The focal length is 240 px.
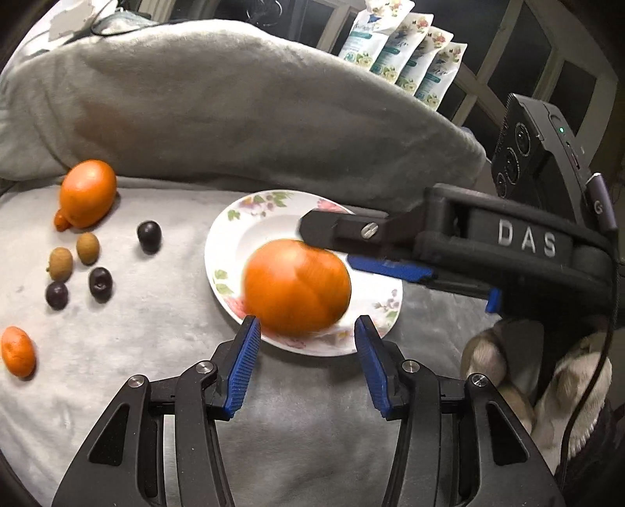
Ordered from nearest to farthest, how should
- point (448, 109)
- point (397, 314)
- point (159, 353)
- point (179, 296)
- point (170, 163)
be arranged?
point (159, 353)
point (179, 296)
point (397, 314)
point (170, 163)
point (448, 109)

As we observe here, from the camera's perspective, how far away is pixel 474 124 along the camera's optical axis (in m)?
1.068

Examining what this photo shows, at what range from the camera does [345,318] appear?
19.9 cm

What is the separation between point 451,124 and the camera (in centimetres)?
29.1

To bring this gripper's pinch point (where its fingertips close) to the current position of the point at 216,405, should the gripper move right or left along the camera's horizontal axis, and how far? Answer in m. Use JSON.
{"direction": "left", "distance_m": 0.028}

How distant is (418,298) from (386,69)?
441mm

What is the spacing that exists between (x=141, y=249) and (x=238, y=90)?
180 millimetres

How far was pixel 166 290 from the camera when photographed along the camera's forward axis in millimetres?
167

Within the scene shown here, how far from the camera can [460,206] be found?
0.054 meters

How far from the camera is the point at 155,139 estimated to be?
0.655ft

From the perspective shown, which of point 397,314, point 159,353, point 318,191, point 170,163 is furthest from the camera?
point 318,191

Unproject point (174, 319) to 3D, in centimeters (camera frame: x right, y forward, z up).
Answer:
(-9.9, 15.5, -4.5)

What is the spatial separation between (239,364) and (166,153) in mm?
249

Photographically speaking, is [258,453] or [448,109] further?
[448,109]

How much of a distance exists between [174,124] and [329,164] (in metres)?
0.197

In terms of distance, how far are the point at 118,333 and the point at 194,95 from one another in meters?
0.224

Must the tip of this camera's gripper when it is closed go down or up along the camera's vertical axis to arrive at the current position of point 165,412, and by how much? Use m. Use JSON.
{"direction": "down", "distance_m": 0.019}

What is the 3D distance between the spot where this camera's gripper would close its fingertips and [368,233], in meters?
0.066

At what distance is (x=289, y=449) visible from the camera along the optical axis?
0.387 feet

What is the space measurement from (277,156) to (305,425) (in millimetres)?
270

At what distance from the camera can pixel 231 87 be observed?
0.605 ft

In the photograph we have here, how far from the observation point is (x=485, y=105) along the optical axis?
94.7cm

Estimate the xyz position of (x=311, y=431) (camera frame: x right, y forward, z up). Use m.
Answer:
(0.002, 0.131, -0.116)

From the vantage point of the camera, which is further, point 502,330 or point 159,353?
point 159,353

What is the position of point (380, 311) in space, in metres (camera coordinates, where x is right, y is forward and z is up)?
(0.063, 0.201, -0.046)

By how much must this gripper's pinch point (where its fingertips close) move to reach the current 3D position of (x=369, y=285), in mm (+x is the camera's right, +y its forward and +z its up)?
(61, 100, 9)

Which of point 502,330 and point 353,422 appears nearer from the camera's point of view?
point 502,330
